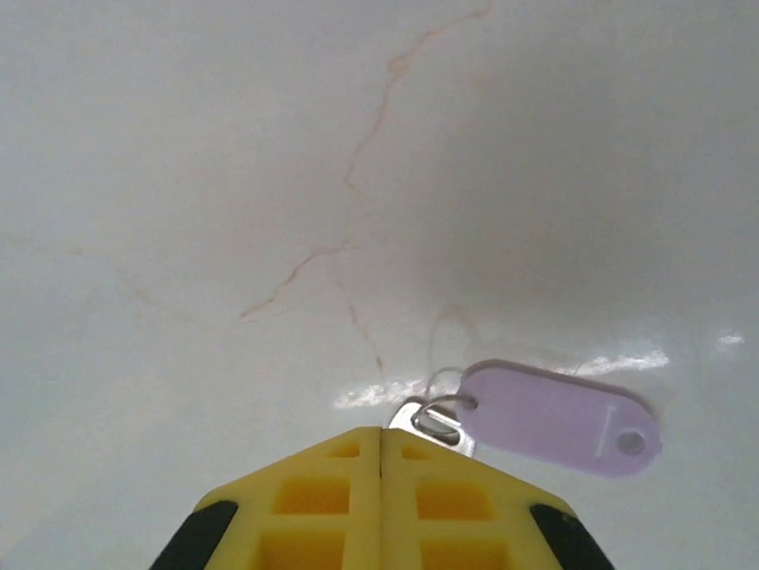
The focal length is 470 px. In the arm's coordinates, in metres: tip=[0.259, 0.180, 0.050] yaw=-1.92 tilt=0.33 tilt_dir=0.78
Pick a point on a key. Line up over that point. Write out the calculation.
Key: at (540, 418)
Going straight down, the gripper lands at: (424, 364)
Offset right in the image: about 0.033 m
Offset up in the image: about -0.010 m
Image right, in the arm's axes = (cos(yaw), sin(yaw)) = (cos(-1.92), sin(-1.92)) = (-0.342, -0.940)
Image up, in the arm's axes = (-sin(yaw), cos(yaw)) = (0.940, -0.342)
Move = offset right * image right + offset up * image up = 0.033 * (-0.342, -0.940) + (-0.010) * (0.940, -0.342) = (-0.021, -0.028) m
Goal = tip + move = (0.259, 0.180) + (-0.021, -0.028) = (0.238, 0.152) m
Distance to move = sqrt((-0.021)^2 + (-0.028)^2) = 0.035 m
Already lined up (within 0.02 m)? 0.035 >= 0.02, so no
